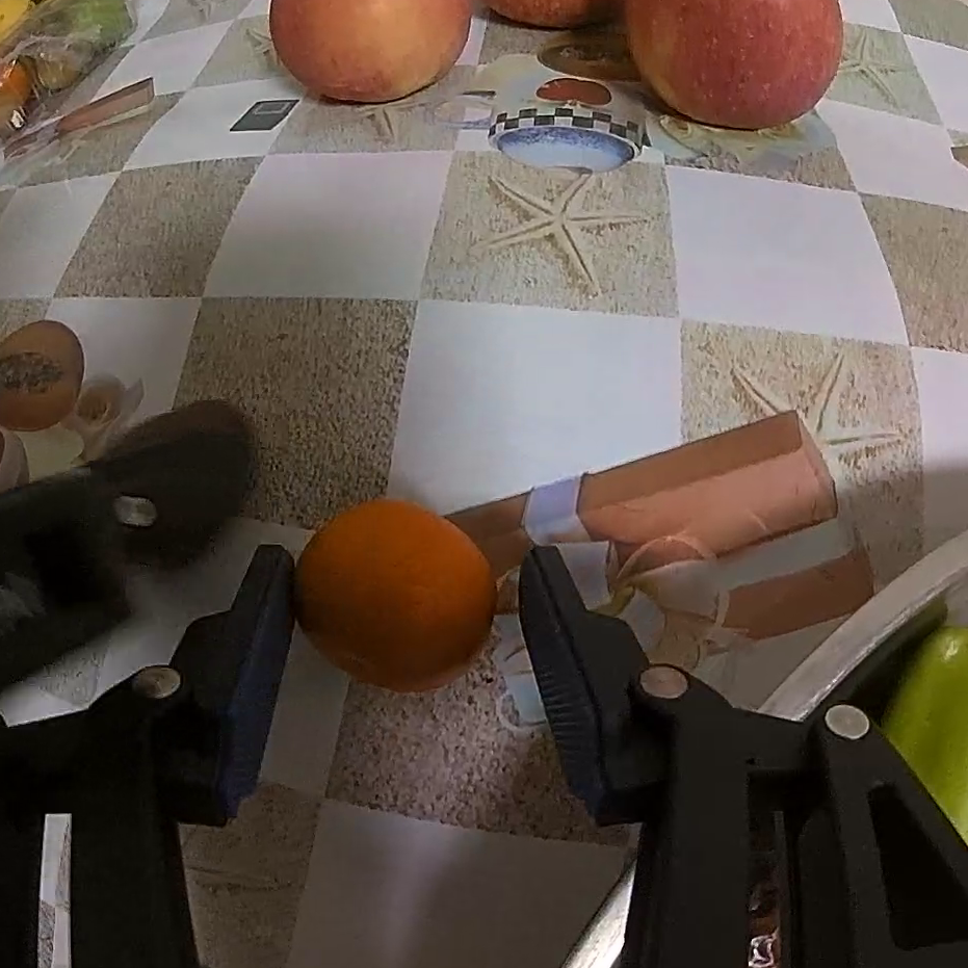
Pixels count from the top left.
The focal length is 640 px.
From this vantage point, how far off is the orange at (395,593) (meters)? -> ~0.102 m
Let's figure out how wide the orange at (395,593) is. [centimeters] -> ~3.6 cm
